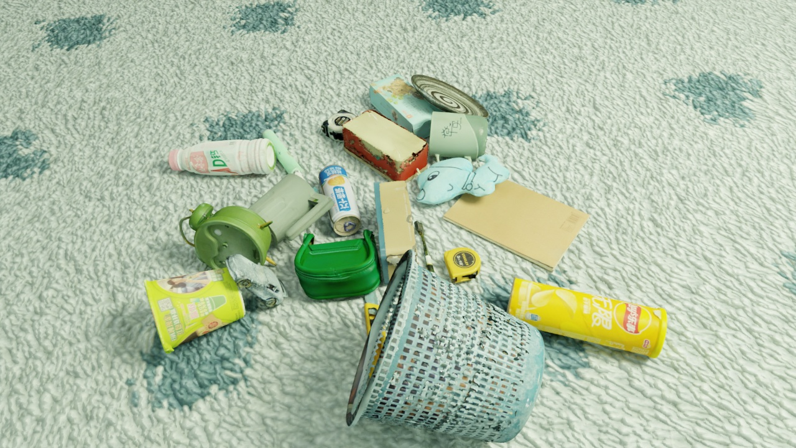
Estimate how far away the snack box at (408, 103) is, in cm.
118.8
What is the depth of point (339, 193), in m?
0.984
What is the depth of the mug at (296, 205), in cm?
96.5
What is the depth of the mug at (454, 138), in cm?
109.0
